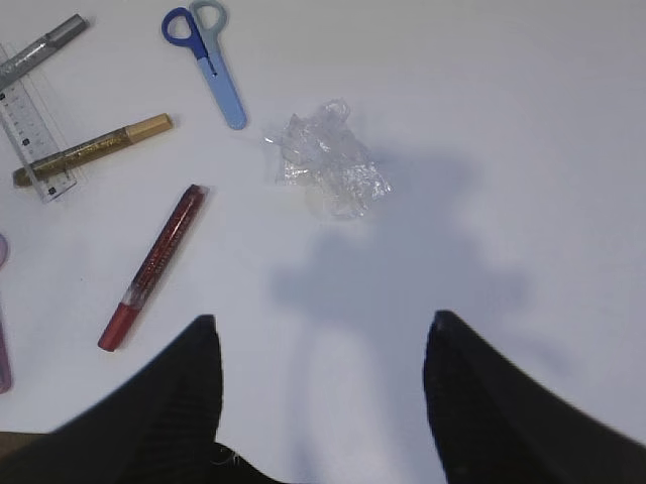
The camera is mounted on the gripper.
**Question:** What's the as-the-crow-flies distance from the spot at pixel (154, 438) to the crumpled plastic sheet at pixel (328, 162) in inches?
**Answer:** 11.8

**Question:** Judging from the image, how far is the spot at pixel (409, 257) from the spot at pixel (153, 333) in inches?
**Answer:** 7.4

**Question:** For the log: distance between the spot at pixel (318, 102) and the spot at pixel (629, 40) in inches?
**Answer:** 9.1

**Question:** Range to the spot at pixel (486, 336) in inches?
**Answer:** 12.8

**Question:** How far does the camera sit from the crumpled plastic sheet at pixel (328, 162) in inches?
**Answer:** 14.3

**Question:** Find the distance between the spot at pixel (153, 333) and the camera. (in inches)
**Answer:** 13.9

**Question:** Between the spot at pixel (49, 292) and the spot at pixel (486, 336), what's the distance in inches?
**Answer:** 12.4

